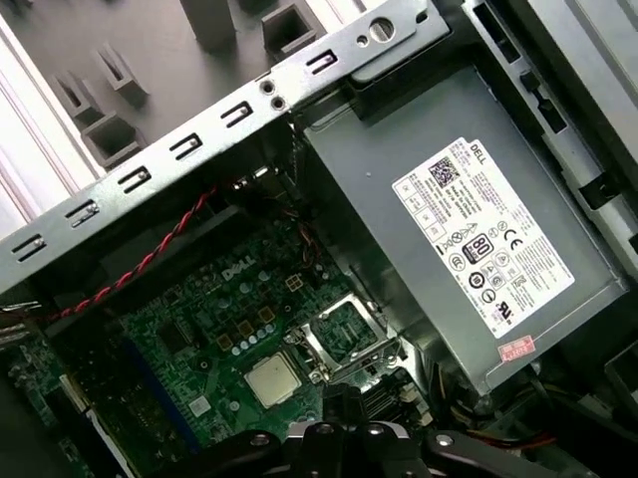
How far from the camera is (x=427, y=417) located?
0.284 meters

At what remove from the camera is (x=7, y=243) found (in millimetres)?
138

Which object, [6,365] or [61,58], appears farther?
[61,58]

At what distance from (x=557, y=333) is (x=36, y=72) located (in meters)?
0.396

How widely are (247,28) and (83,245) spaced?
0.247 meters

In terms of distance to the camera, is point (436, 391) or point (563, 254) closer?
point (563, 254)

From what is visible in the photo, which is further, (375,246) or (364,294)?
(364,294)

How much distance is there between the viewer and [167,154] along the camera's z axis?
0.143 m

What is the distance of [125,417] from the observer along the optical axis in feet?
0.774

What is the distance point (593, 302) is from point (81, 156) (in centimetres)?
35.2

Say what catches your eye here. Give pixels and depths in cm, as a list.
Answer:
- grey power supply [469,240]: 16.3 cm

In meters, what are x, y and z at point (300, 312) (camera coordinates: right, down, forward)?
(-0.014, 0.052, 0.299)

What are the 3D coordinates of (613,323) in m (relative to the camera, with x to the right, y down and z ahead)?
(0.150, 0.040, 0.199)

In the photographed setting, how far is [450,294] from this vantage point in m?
0.162

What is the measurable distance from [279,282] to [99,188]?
172 mm

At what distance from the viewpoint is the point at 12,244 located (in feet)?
0.455

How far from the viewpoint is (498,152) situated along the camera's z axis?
16.5 cm

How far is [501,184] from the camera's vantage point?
0.541ft
